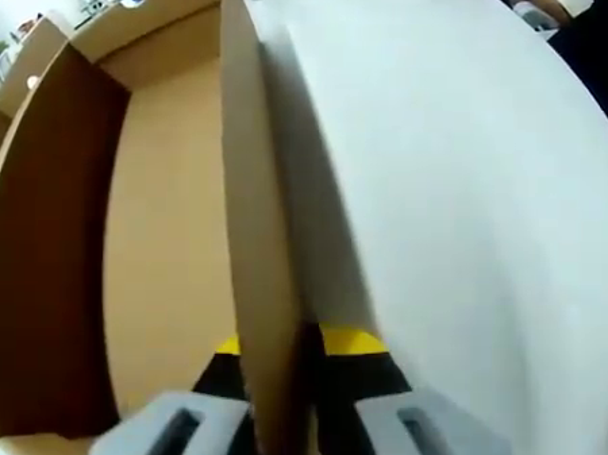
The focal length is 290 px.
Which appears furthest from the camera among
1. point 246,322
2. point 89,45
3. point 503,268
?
point 89,45

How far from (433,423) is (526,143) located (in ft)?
0.572

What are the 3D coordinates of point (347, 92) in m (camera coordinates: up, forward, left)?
(0.089, 0.172, -0.030)

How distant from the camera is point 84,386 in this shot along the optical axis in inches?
4.98

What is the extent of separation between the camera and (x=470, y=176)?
140 mm

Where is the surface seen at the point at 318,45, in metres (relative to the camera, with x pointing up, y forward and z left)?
(0.145, 0.193, -0.012)

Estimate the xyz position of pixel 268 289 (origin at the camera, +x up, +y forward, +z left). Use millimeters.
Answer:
(-20, 89, 11)

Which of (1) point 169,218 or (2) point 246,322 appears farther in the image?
(1) point 169,218

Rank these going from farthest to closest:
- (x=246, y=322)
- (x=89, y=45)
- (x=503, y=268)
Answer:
(x=89, y=45) > (x=503, y=268) > (x=246, y=322)

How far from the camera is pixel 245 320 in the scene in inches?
2.65

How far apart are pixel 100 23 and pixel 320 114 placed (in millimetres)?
197

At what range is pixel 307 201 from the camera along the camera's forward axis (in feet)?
0.501

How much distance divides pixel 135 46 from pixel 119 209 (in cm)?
13.8

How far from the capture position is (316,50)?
19.1 centimetres

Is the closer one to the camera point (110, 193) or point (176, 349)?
point (176, 349)

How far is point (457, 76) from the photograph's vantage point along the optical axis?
16.3 cm

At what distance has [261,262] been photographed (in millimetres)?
89

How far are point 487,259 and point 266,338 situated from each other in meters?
0.116

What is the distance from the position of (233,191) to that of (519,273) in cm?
14.5

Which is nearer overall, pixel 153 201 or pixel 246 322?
pixel 246 322

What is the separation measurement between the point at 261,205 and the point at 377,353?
66 mm

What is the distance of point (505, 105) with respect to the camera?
149 millimetres

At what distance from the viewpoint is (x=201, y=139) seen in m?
0.178
